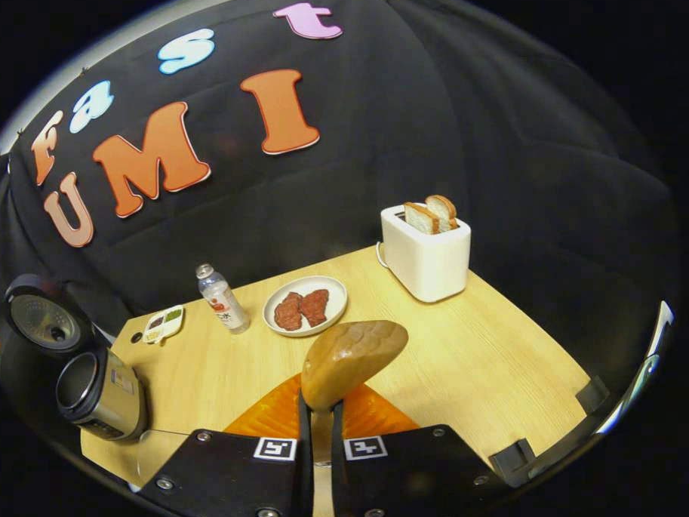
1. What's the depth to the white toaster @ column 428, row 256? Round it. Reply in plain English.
Around 41 cm.
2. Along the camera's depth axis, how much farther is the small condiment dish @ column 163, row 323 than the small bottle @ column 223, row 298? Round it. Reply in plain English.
11 cm farther.
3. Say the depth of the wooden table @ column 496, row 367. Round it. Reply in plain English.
About 29 cm from the camera.
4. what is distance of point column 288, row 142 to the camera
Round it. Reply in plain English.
Point column 288, row 142 sits about 57 cm away.
